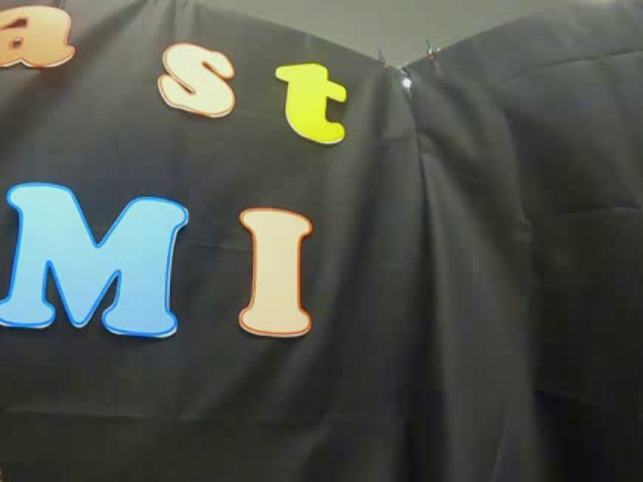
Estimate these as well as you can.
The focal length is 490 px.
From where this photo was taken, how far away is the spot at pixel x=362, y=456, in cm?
99
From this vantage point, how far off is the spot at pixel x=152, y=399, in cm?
78
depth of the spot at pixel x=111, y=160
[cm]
85
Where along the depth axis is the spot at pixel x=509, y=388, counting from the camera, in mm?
893
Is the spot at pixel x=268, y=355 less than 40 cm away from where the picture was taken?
no
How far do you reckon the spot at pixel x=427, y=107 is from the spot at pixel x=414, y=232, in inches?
17
